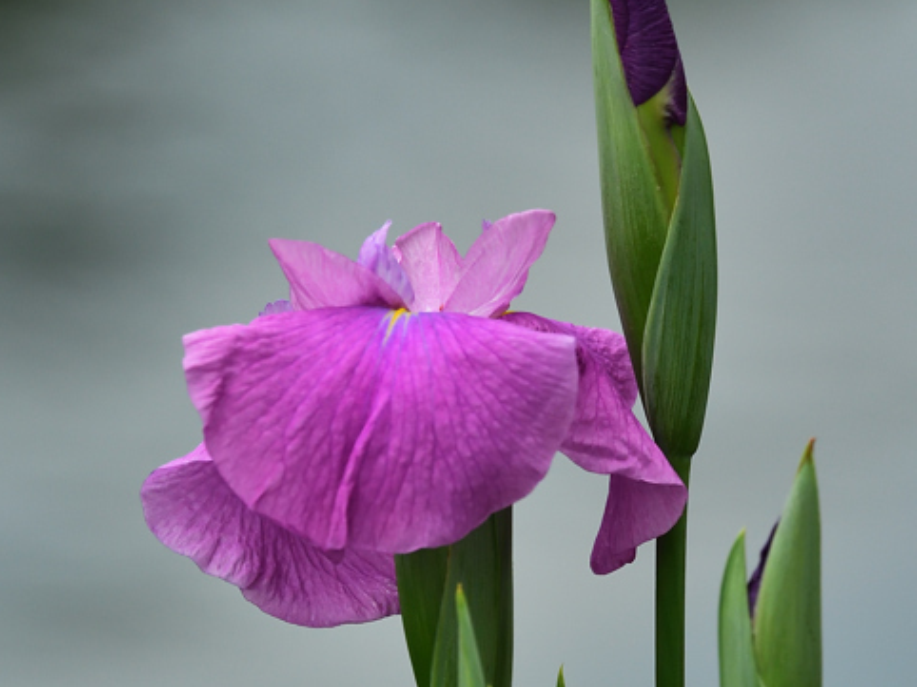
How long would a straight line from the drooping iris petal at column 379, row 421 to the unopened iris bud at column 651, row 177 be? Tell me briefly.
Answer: About 6 cm apart.
